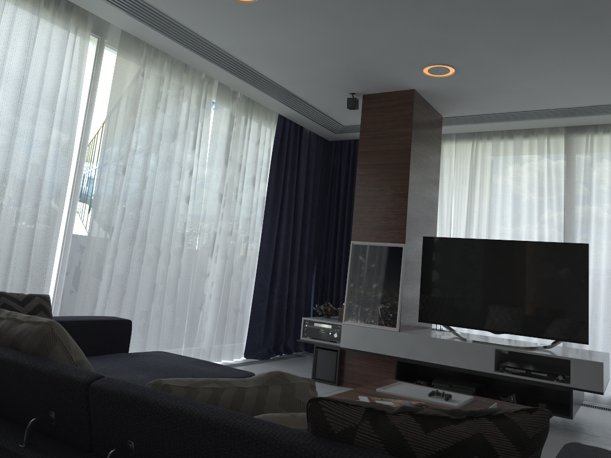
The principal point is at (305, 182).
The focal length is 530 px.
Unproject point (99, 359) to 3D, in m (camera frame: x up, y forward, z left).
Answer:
(-0.96, 2.83, 1.11)

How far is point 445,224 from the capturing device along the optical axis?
5.74 m

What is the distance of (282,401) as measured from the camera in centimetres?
120

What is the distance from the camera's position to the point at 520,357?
161 inches

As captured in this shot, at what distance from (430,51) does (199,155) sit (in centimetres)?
219

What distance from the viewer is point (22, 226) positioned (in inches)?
135

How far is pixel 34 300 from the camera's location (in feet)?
8.98

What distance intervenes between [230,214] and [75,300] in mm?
1604

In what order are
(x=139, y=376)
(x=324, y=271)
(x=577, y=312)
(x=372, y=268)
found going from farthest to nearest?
(x=324, y=271), (x=372, y=268), (x=577, y=312), (x=139, y=376)

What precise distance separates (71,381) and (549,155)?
16.8 feet

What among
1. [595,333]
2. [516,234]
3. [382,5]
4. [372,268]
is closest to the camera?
[382,5]

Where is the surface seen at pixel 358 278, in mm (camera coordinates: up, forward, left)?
(-818, 4478, -449)

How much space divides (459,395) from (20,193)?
2884 millimetres

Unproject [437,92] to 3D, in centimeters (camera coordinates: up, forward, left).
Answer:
(78, 460, -115)

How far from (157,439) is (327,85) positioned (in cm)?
393

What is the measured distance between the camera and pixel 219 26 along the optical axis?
3.74 m

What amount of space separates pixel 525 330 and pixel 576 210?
5.76 ft

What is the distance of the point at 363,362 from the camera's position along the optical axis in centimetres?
433

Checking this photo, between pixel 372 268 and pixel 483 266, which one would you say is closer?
pixel 483 266

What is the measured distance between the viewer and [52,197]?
3.56 meters

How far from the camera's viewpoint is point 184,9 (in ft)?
11.6

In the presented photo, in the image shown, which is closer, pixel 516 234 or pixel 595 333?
pixel 595 333

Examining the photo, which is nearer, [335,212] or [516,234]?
[516,234]
